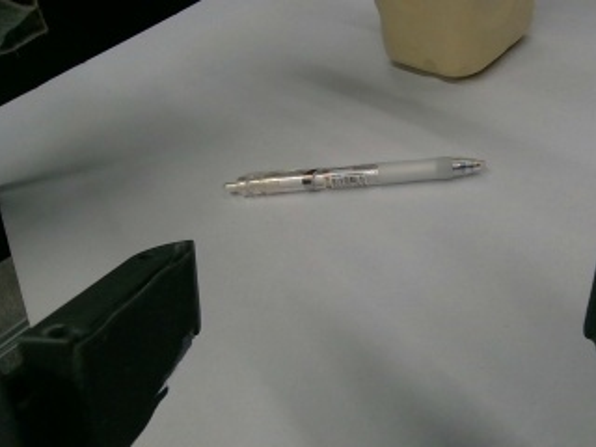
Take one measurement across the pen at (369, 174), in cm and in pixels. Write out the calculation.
Physical size ≈ 14.6 cm
Endpoints: (225, 187), (483, 165)
Apparent size = √((483 - 225)² + (187 - 165)²) = 259 px
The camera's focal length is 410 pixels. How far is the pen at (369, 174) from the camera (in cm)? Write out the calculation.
Distance from the camera = focal length × physical size / apparent size = 410 × 14.6 / 259 = 23.1 cm
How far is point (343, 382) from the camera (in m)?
0.16
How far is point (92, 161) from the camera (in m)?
0.32
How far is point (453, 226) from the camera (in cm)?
18.8
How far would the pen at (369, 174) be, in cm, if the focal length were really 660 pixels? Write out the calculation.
Distance from the camera = focal length × physical size / apparent size = 660 × 14.6 / 259 = 37.2 cm
